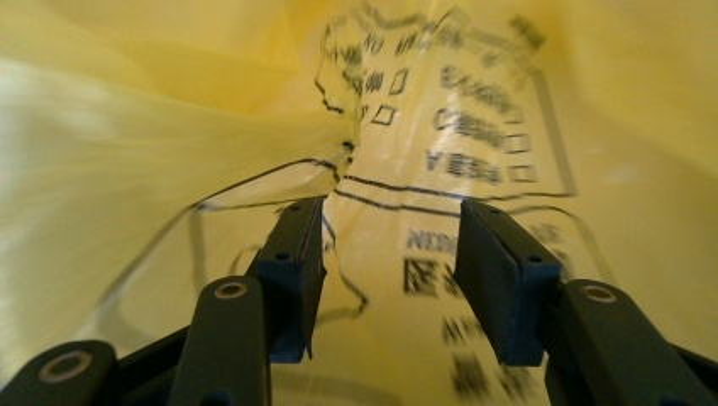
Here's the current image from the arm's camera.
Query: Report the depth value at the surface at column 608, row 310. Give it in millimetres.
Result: 62 mm
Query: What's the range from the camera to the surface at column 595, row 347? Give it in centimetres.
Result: 5.5 cm
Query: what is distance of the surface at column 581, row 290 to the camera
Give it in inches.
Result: 2.7 in
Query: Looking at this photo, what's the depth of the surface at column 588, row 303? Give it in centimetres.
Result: 6.4 cm
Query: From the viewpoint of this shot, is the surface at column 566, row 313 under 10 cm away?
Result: yes
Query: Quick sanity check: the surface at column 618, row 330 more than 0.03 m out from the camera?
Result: yes
